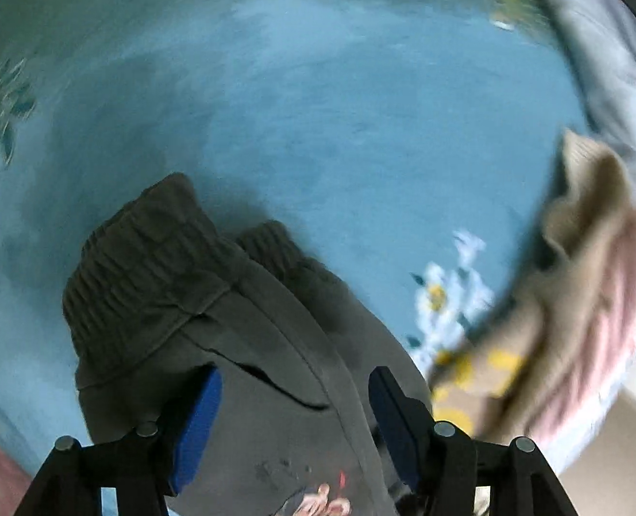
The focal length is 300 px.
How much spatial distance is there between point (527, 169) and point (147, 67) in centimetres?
36.5

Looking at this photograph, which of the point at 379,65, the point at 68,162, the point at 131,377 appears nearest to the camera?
the point at 131,377

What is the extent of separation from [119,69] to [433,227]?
27.3 cm

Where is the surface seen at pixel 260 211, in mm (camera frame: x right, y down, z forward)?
(-38, -32, 197)

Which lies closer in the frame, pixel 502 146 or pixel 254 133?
pixel 254 133

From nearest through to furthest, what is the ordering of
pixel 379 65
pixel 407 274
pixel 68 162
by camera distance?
pixel 68 162
pixel 379 65
pixel 407 274

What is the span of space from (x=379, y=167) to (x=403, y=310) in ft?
0.42

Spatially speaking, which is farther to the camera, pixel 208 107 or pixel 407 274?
pixel 407 274

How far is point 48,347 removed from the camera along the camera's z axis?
0.540 ft

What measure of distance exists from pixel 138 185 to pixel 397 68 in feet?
0.69

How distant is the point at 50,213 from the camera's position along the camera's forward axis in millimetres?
144

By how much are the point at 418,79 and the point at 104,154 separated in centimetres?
24.0

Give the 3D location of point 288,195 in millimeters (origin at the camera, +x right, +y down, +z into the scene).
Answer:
(-20, -43, 200)

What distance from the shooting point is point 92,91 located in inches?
5.22

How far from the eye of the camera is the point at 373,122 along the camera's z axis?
0.660 ft

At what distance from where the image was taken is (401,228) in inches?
9.23

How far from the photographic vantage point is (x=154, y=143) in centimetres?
16.1

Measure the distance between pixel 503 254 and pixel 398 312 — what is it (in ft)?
0.47

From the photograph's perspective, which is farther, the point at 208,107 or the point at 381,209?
the point at 381,209

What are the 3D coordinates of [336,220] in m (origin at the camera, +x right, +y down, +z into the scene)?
(0.014, -0.027, 0.216)

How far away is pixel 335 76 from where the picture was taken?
0.18 m

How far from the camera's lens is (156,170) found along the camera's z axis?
0.17 metres

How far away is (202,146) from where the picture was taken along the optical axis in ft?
0.56
